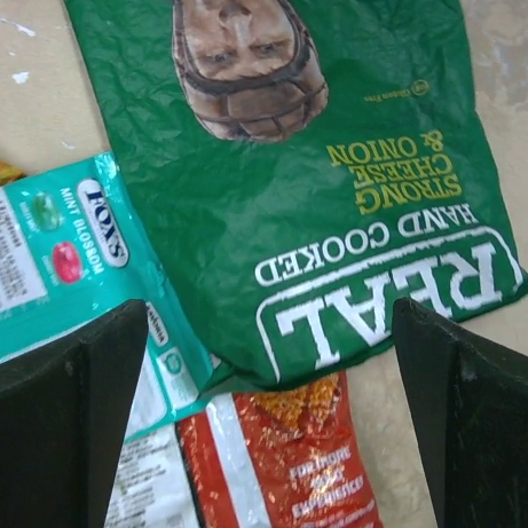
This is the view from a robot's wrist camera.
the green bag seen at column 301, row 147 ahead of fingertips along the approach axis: 3.8 in.
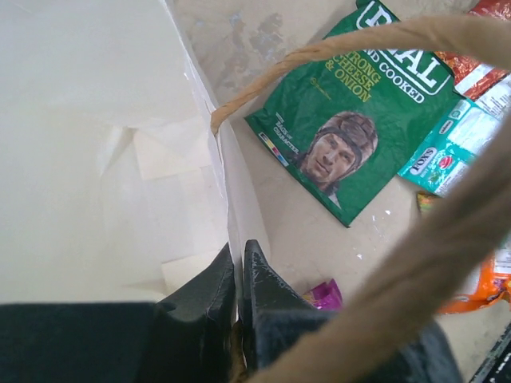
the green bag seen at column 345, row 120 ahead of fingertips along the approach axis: 10.4 in.
